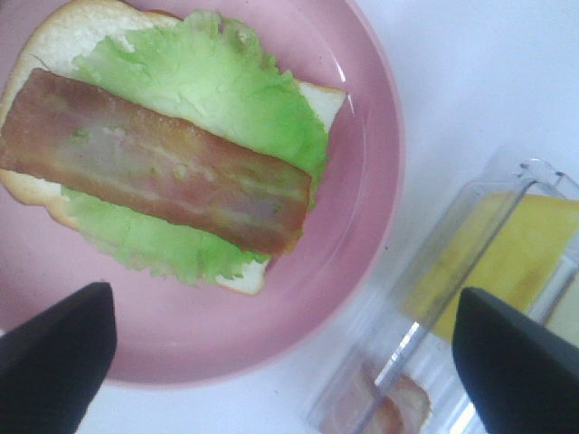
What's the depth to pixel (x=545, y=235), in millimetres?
roughly 193 mm

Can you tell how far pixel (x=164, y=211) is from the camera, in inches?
roughly 7.8 in

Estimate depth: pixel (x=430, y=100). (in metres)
roughly 0.251 m

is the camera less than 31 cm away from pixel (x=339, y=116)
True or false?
true

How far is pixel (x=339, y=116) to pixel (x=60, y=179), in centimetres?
roughly 13.2 cm

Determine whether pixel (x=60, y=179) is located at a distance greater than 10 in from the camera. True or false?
false

